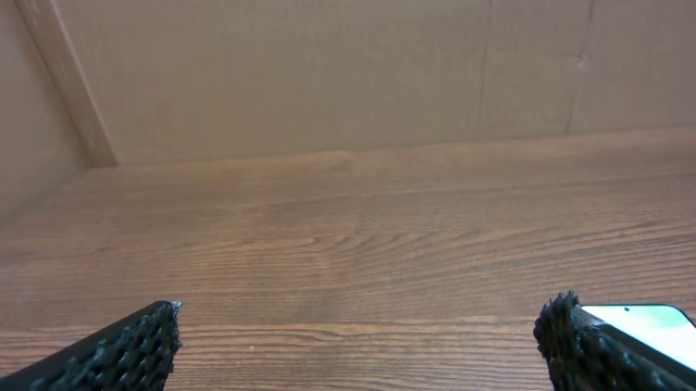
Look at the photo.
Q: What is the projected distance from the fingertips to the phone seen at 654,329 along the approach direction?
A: Around 11.8 cm.
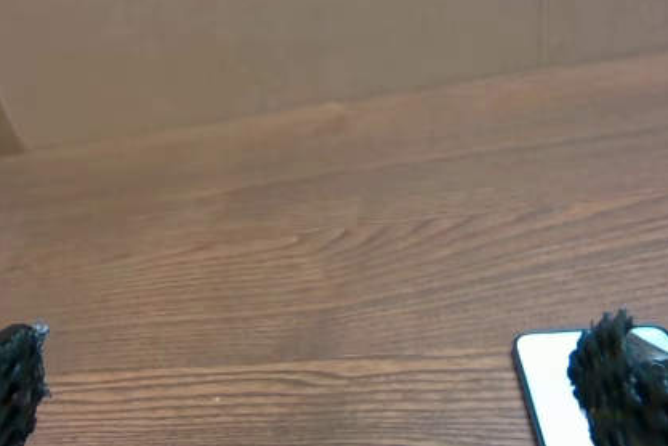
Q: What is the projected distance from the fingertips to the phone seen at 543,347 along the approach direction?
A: Around 13.5 cm.
